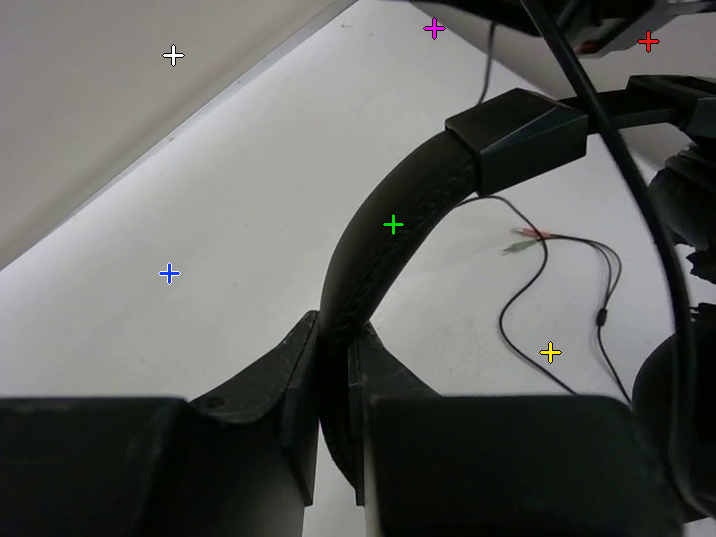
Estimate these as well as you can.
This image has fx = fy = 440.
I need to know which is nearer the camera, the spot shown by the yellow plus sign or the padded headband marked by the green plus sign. The padded headband marked by the green plus sign
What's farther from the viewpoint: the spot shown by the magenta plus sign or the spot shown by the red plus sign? The spot shown by the magenta plus sign
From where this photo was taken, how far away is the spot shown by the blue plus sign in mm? Approximately 508 millimeters
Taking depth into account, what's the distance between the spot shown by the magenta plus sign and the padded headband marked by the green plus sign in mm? Approximately 685 millimeters
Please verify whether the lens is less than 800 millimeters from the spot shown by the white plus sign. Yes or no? Yes
